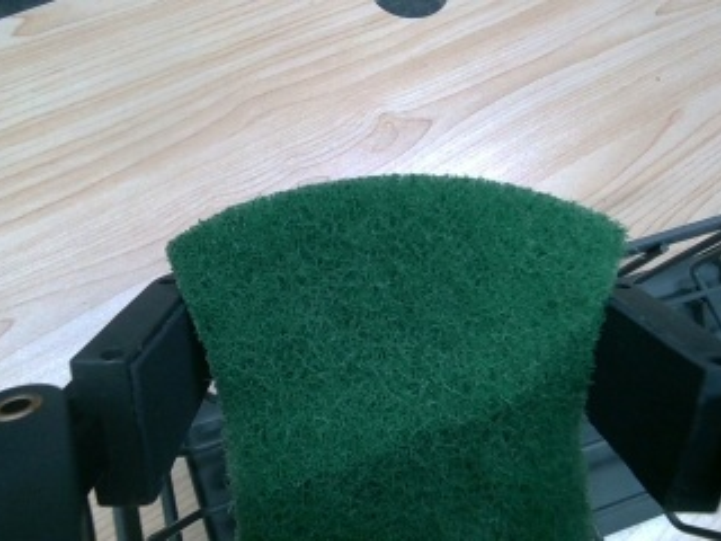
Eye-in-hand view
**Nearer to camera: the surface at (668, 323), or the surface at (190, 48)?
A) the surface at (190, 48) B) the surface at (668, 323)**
B) the surface at (668, 323)

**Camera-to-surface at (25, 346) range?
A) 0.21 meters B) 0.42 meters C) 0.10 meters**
A) 0.21 meters

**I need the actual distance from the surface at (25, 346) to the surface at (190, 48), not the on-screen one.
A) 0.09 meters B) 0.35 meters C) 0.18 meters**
C) 0.18 meters

